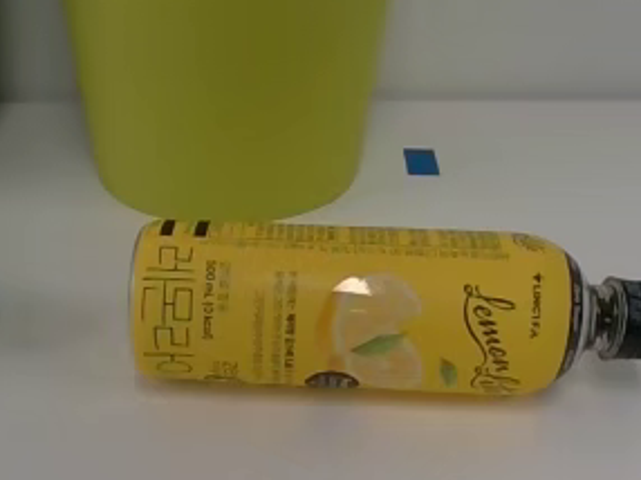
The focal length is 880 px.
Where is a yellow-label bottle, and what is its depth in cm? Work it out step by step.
Position in the image: (352, 308)
Edges: (400, 389), (408, 230)
Size in pixels = √((408 - 400)² + (389 - 230)²) = 159 px
True size ≈ 6.1 cm
Distance from the camera = focal length × true size / size in pixels = 880 × 6.1 / 159 = 33.8 cm
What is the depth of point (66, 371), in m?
0.379
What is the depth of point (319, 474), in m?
0.325
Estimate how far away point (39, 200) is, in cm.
50.6
